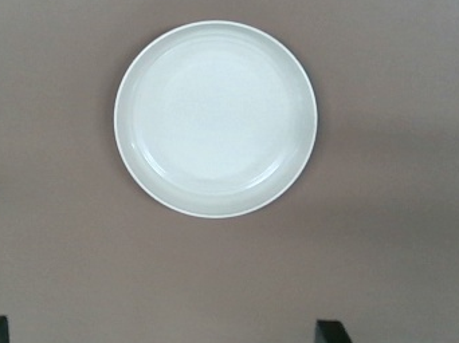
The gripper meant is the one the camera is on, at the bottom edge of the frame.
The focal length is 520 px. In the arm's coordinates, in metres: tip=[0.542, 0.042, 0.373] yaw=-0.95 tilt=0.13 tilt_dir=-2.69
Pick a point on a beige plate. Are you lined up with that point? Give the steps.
Beige plate: at (216, 118)
Where the gripper would land: (193, 113)
Offset right in the image ≈ 0.023 m
Offset up in the image ≈ -0.005 m
Image right, in the arm's axes = (cos(yaw), sin(yaw)) = (cos(-0.95), sin(-0.95)) = (0.582, -0.813)
Image up, in the arm's axes = (-sin(yaw), cos(yaw)) = (0.813, 0.582)
Move = offset right × image right + offset up × image up = 0.023 × (0.582, -0.813) + (-0.005) × (0.813, 0.582) = (0.009, -0.022) m
Goal = tip + move = (0.542, 0.042) + (0.009, -0.022) = (0.551, 0.020) m
Distance to move = √(0.009² + (-0.022)²) = 0.024 m
Lined up (within 0.02 m)? 0.024 ≥ 0.02, so no
